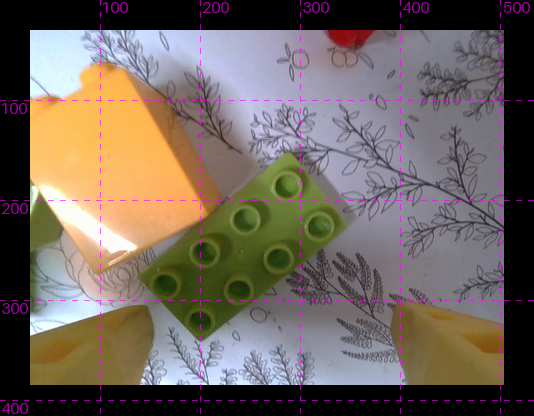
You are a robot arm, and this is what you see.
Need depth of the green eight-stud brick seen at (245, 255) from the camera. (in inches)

3.7

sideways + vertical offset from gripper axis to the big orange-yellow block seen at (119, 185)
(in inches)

1.4 to the left / 1.9 up

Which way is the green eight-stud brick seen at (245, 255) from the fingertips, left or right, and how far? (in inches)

0.3 to the left

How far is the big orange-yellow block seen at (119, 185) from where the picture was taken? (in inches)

2.6

